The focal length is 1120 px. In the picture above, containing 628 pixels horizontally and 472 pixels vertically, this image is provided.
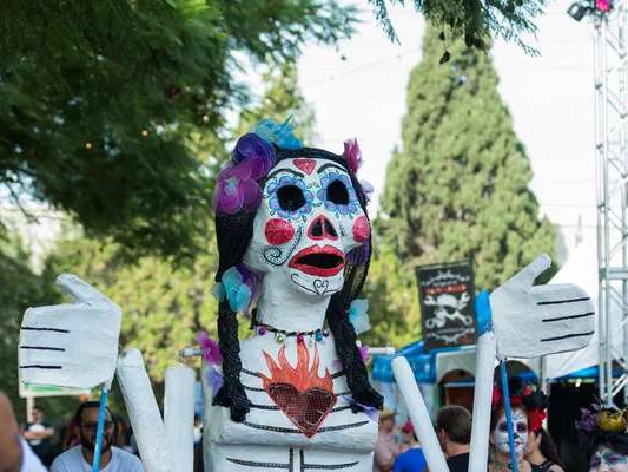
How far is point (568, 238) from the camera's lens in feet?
115

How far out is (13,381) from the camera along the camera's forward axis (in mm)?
21550

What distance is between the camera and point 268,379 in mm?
4810

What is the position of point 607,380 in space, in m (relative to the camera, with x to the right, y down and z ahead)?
(2.59, 1.28, 9.84)

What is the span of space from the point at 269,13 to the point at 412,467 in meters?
4.43

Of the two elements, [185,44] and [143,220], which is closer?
[185,44]

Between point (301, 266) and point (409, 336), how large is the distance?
18.0 metres

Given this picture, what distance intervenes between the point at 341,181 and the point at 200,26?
8.95 ft

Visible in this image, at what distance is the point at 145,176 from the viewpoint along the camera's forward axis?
29.5ft

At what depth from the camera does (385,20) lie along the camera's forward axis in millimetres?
4795

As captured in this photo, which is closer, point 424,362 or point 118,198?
point 118,198

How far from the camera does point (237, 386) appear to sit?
4709 millimetres

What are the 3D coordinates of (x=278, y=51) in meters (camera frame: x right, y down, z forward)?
(-0.29, -1.54, 9.31)

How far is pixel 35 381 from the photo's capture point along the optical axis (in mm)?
4295

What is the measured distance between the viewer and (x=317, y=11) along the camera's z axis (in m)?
9.32

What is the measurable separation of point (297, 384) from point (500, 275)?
73.4 ft

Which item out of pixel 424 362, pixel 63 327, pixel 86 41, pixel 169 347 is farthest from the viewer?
pixel 169 347

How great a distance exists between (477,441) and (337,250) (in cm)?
101

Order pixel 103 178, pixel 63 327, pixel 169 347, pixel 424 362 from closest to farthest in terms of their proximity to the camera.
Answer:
pixel 63 327 → pixel 103 178 → pixel 424 362 → pixel 169 347

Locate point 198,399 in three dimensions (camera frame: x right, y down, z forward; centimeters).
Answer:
(-148, 209, 1433)

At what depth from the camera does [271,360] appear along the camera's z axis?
485 centimetres

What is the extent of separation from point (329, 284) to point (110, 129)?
4202 millimetres

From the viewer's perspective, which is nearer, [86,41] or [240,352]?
[240,352]
